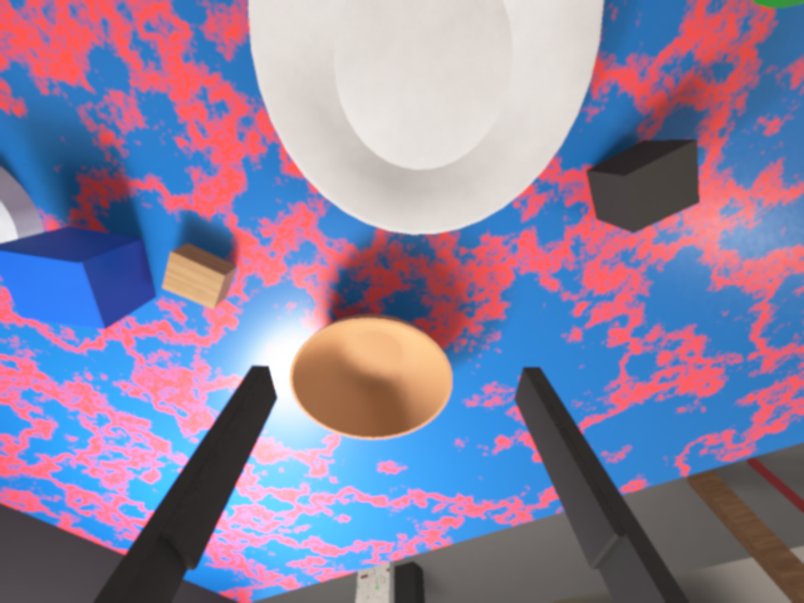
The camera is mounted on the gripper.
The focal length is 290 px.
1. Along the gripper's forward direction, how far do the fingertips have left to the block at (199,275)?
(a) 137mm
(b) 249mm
a
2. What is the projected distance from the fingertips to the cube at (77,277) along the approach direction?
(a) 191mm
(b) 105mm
b
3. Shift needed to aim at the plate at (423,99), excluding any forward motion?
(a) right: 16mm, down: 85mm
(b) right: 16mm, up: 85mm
b
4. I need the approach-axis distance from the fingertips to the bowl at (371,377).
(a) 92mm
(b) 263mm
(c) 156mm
c
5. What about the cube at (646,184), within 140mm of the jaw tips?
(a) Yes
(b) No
b
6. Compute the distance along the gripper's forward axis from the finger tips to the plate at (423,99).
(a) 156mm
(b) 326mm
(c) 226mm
a
